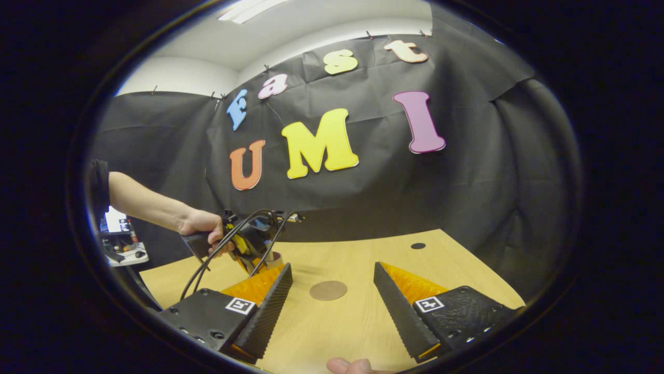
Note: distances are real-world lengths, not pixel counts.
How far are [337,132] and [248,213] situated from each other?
2.385 feet

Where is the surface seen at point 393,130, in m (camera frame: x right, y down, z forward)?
(0.236, -0.279, 0.587)

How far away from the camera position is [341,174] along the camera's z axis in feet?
2.28

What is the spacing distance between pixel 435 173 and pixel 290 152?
0.67 meters

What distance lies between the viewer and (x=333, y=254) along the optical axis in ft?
1.89

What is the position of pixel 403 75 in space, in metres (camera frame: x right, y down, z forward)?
(0.340, -0.649, 0.561)

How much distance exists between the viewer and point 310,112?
76.1 cm

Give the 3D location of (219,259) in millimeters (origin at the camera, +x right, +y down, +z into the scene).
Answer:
(-519, 344, 565)

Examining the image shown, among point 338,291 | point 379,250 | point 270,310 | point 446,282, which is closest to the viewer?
point 270,310

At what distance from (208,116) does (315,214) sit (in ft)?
4.97

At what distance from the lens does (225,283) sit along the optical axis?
0.36 meters

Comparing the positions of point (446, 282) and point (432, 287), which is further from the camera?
point (446, 282)

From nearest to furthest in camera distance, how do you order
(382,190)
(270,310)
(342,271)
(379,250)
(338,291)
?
(270,310), (338,291), (342,271), (379,250), (382,190)

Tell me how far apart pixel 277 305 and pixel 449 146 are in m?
0.71

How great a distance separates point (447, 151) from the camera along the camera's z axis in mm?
515

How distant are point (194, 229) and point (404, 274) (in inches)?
12.91

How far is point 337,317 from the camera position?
0.24 m

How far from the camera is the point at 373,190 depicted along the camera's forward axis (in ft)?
2.10

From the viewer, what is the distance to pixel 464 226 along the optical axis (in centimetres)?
51.3

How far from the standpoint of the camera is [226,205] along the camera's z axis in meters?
1.02

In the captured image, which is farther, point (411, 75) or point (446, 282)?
point (411, 75)

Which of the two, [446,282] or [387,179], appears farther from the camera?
[387,179]

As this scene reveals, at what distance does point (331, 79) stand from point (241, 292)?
101.5 cm
